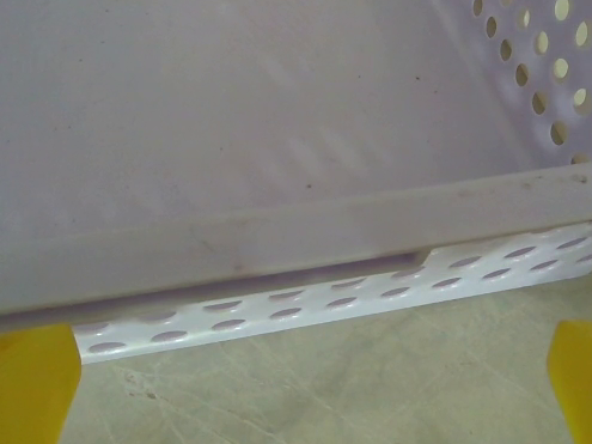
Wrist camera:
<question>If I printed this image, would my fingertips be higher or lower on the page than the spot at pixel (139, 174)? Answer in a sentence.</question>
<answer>In the image, the fingertips appear lower than the spot at pixel (139, 174).</answer>
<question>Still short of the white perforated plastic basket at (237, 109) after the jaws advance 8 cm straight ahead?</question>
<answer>yes</answer>
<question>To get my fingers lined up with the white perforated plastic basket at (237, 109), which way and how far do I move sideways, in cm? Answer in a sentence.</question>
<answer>The arm's lateral step to align the jaws with the white perforated plastic basket at (237, 109) is 3 cm left.</answer>
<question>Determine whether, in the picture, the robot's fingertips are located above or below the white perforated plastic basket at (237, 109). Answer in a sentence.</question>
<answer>In the picture, the robot's fingertips are below the white perforated plastic basket at (237, 109).</answer>
